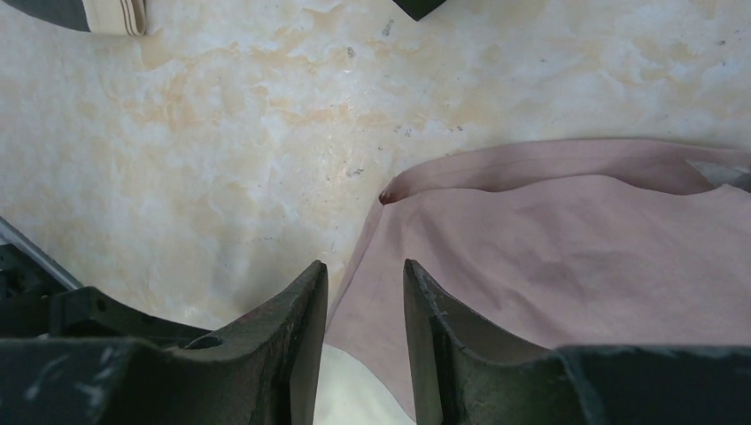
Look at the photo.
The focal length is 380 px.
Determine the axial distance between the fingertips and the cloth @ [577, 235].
Approx. 3.2 centimeters.
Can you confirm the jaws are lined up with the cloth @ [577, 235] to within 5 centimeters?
No.
